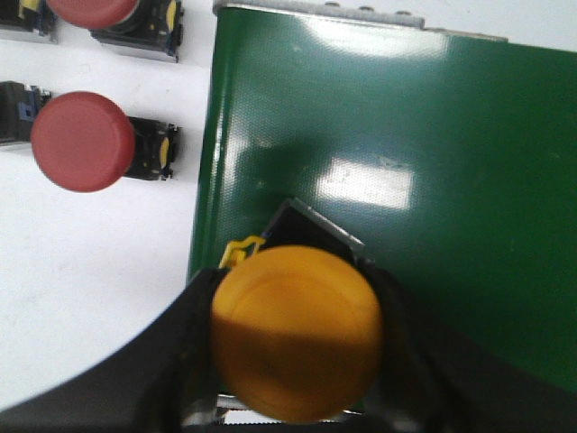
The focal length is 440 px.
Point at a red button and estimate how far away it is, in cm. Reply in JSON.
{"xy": [83, 135], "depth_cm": 16.6}
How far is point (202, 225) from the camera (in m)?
0.175
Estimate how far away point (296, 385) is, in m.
0.095
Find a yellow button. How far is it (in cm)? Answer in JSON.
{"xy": [297, 324], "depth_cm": 9.6}
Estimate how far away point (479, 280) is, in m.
0.174
